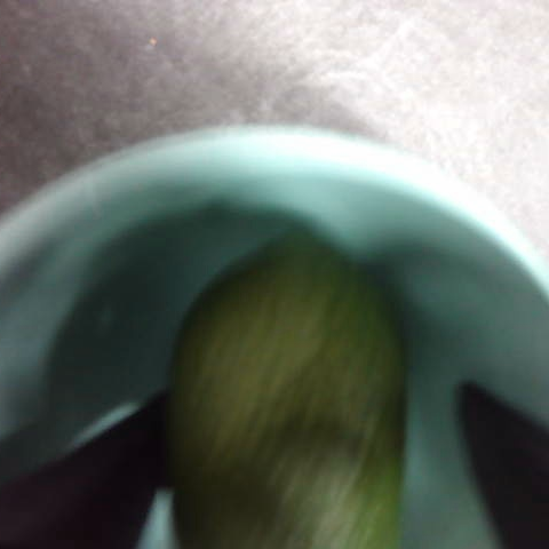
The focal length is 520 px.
left/right distance from the fingertips to the avocado 0.6 cm to the left.
Depth reading at the avocado? 9.0 cm.
